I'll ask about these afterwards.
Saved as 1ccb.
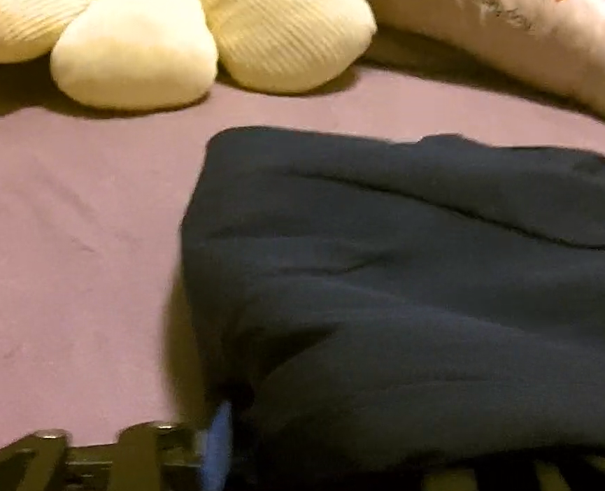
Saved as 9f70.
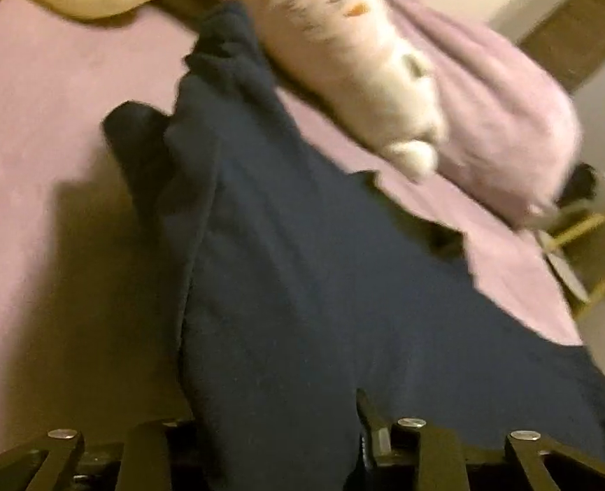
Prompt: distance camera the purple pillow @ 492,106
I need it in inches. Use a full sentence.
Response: The depth of the purple pillow @ 492,106 is 30.7 inches.

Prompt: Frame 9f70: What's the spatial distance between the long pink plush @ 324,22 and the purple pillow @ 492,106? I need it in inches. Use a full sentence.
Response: The distance of the long pink plush @ 324,22 from the purple pillow @ 492,106 is about 14.2 inches.

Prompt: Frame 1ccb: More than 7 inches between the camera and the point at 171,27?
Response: yes

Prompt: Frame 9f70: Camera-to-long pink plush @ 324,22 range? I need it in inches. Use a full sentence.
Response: The scene depth at the long pink plush @ 324,22 is 21.7 inches.

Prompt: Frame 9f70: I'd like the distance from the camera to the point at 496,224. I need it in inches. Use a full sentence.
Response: The camera sees the point at 496,224 at a depth of 33.4 inches.

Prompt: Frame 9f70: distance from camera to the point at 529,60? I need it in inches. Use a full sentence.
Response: Measured from the camera, the point at 529,60 is 33.1 inches away.

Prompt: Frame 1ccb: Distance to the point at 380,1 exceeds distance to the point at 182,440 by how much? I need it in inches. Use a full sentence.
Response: The point at 380,1 is farther from the camera than the point at 182,440 by 16.1 inches.

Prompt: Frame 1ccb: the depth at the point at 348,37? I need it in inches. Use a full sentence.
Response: From where the picture was taken, the point at 348,37 is about 17.5 inches away.

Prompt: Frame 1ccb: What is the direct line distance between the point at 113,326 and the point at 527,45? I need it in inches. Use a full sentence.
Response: In the real scene, the point at 113,326 and the point at 527,45 are separated by 19.1 inches, point to point.

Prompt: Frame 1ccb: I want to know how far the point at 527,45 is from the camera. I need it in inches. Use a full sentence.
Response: The image puts the point at 527,45 at a depth of 19.1 inches.

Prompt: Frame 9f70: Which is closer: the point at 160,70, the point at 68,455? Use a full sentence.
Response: Between the point at 160,70 and the point at 68,455, the lens is nearest to the point at 68,455.

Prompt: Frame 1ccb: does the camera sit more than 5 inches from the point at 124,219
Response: yes

